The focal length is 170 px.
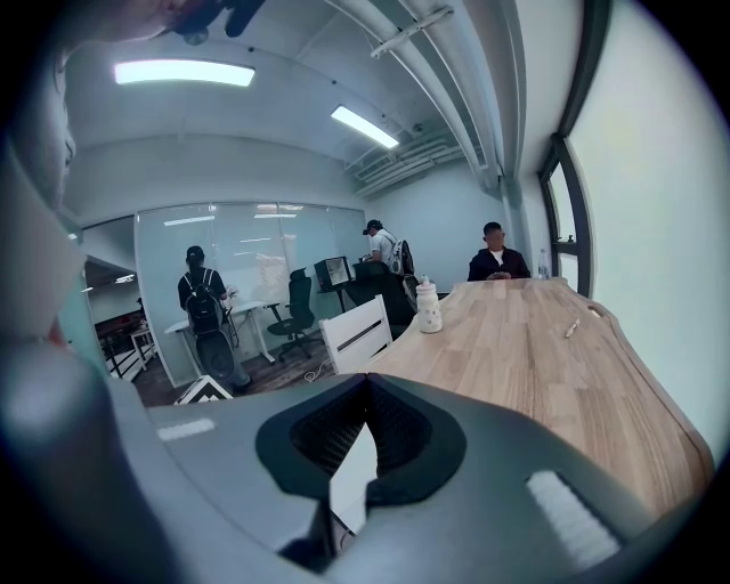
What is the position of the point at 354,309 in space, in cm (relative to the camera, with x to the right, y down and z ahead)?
(-5.4, 8.2, 68.5)

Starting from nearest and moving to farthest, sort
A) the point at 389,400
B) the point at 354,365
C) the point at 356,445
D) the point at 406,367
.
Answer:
1. the point at 389,400
2. the point at 356,445
3. the point at 406,367
4. the point at 354,365

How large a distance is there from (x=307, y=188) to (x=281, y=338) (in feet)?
8.794

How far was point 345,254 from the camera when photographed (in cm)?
362.6

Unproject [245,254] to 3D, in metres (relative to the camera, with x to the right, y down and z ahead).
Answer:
(-1.815, -0.514, 2.218)

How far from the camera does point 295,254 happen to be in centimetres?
282.6

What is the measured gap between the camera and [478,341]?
17.07 inches

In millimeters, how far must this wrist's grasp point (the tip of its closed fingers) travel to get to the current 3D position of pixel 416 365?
354

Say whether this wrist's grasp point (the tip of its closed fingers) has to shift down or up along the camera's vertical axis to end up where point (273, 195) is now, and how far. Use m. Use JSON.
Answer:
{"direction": "up", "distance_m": 1.597}

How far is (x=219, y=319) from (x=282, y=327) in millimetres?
881

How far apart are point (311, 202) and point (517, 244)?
3.506m

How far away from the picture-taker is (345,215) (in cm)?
362.6

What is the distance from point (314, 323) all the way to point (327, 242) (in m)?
1.596

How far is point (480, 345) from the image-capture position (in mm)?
414

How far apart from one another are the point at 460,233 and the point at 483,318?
290.1cm

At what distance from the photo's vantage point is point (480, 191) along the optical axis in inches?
96.89

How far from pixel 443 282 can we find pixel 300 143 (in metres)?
3.759

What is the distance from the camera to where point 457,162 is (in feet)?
8.321

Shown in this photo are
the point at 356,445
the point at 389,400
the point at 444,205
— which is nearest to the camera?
the point at 389,400

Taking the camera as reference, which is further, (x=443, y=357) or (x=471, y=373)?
(x=443, y=357)

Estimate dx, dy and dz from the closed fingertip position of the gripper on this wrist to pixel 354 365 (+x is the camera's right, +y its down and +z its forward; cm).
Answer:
(-4.5, 24.4, 52.6)

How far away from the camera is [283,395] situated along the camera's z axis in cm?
7.1

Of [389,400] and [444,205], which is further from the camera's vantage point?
[444,205]

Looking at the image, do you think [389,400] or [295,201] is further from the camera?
[295,201]

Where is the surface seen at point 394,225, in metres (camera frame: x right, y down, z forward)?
(0.604, -1.466, 3.751)

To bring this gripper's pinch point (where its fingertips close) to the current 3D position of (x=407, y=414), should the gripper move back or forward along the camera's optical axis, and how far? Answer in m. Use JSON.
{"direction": "back", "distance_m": 0.041}

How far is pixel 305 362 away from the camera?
6.437 feet
